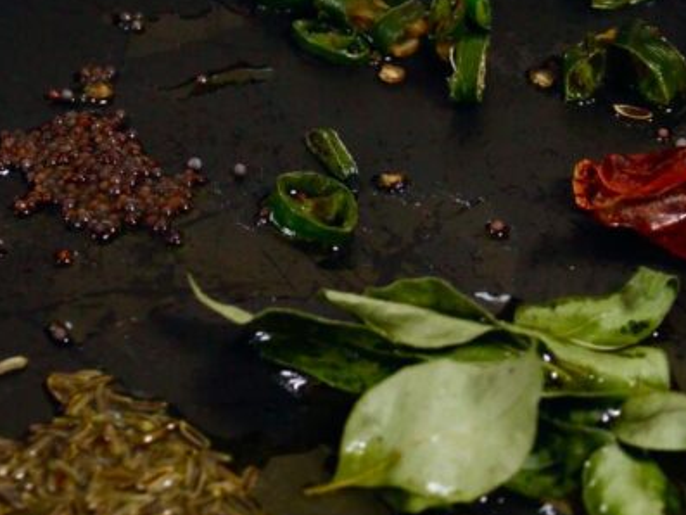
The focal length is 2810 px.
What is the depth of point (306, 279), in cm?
44.0
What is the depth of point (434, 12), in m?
0.475
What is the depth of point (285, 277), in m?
0.441
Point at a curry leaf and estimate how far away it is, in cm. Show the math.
Pixel: (441, 429)
Edges: (313, 488), (541, 396)
Size in pixels = √((541 - 313)² + (488 - 396)²) = 246 px
Actual size ≈ 3.4 cm
Distance from the camera = focal length · actual size / size in pixels = 2810 · 3.4 / 246 = 38.8 cm
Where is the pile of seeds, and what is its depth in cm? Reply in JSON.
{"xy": [64, 496], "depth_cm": 40.3}
